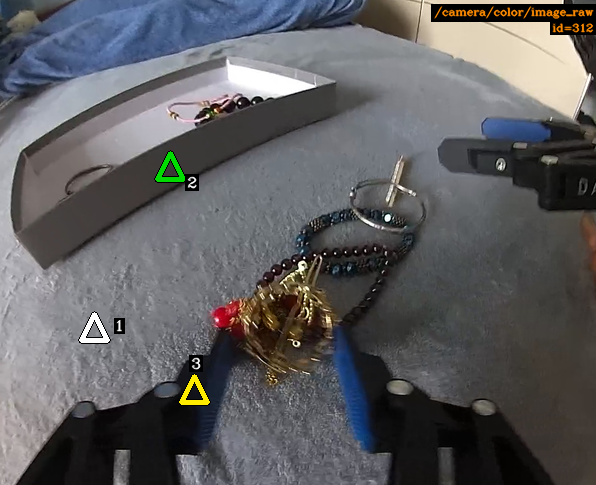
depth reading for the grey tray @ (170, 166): 17.7 cm
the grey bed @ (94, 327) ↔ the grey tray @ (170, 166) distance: 11.2 cm
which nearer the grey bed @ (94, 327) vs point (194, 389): point (194, 389)
